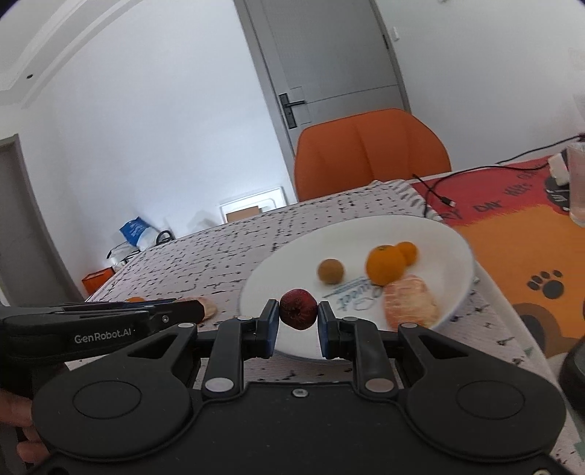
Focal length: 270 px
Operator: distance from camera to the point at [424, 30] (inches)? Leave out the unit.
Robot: 35.3
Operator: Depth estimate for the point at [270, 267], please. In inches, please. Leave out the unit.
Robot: 11.2
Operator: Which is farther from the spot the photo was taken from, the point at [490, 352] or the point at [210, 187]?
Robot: point at [210, 187]
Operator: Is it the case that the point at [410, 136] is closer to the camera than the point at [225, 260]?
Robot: No
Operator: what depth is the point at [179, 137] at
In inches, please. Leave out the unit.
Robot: 65.5
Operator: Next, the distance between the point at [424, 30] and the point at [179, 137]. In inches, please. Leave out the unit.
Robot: 64.4
